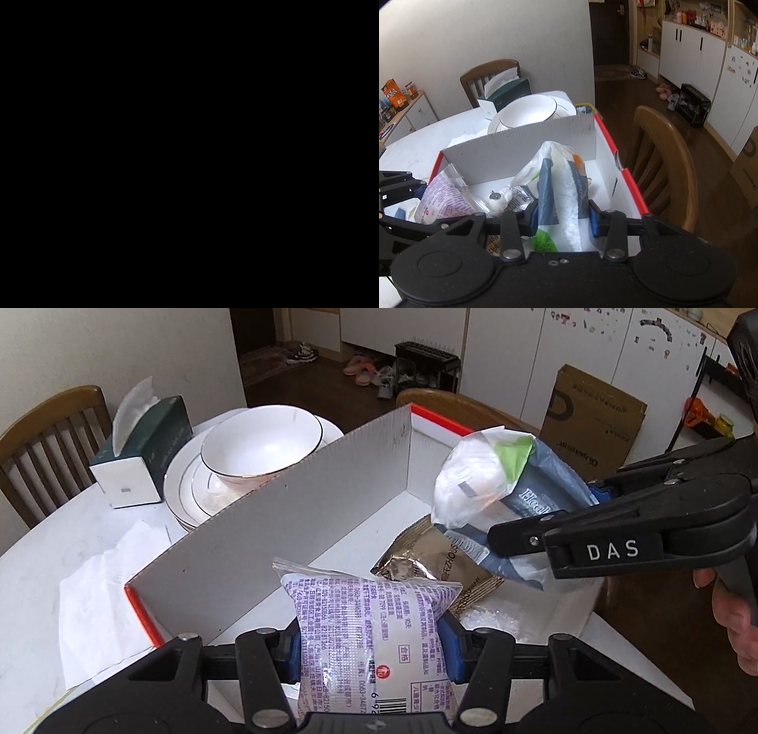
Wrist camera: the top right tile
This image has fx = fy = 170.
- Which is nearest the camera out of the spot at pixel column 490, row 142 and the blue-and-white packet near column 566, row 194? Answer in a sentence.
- Checking the spot at pixel column 490, row 142 against the blue-and-white packet near column 566, row 194, the one with less depth is the blue-and-white packet near column 566, row 194.
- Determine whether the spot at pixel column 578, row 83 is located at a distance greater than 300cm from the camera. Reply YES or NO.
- NO.
